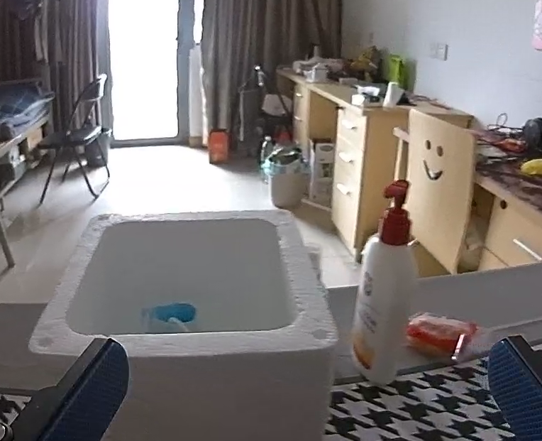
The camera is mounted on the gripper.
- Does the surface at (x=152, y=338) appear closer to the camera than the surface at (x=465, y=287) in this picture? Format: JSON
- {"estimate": true}
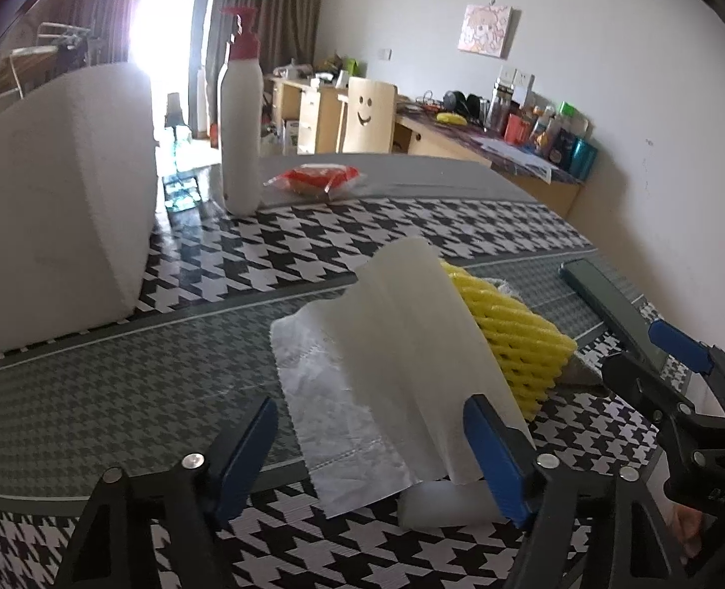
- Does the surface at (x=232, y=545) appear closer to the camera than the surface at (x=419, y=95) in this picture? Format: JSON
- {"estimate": true}
